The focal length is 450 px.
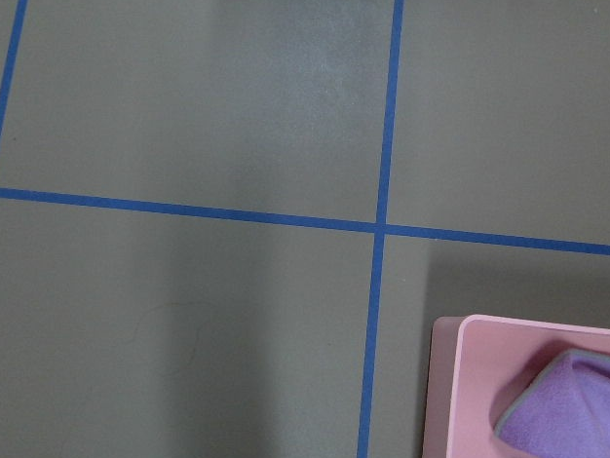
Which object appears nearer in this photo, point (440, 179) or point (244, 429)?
point (244, 429)

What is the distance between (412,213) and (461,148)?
0.281 feet

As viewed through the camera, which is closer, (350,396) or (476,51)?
(350,396)

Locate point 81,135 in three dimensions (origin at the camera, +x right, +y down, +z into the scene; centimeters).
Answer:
(-23.1, -9.6, 46.5)

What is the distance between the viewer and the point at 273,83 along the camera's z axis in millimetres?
472

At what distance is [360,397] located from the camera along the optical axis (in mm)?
436

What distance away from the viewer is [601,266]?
45.0 centimetres

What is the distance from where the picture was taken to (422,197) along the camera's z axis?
45.8cm

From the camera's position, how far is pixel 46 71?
1.553 feet

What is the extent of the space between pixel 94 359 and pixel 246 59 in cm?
33.8

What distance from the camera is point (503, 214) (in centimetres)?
45.6

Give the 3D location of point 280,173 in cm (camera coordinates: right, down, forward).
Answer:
(-2.5, -5.6, 46.1)

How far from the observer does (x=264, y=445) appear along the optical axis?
1.407ft

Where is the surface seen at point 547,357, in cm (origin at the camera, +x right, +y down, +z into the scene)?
(23.6, 12.5, 43.9)

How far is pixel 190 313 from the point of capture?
0.441 m

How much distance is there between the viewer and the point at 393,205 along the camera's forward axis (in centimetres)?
45.7

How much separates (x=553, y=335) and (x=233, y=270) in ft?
1.053

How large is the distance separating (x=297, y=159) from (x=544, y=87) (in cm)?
27.0

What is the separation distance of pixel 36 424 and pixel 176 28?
0.422m

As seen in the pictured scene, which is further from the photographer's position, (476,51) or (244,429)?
(476,51)

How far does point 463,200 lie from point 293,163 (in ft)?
0.579
